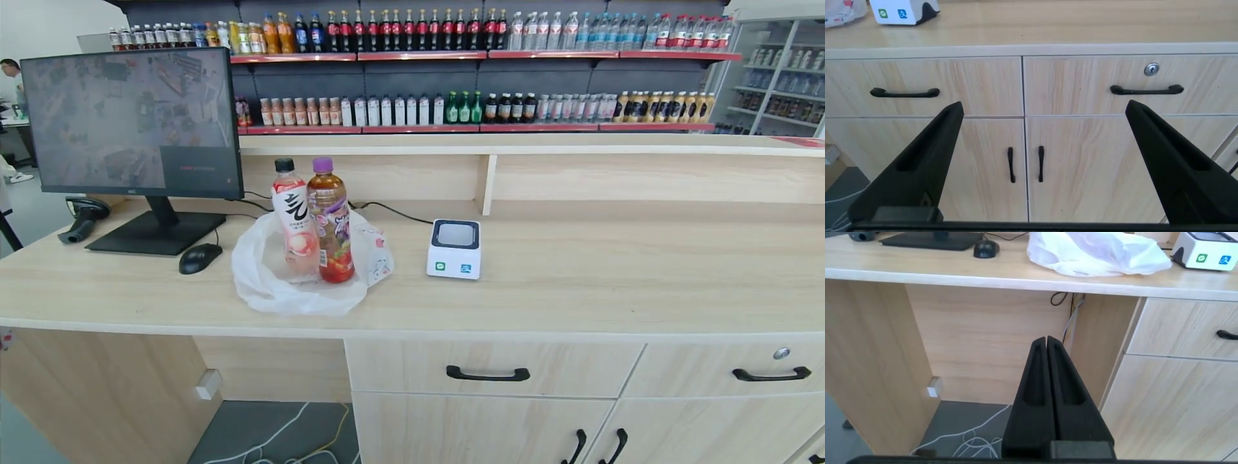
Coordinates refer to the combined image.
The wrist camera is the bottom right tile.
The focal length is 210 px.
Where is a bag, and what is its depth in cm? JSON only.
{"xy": [1096, 255], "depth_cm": 35.8}
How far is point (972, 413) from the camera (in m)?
1.300
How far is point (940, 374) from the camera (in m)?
1.249
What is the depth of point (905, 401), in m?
0.997
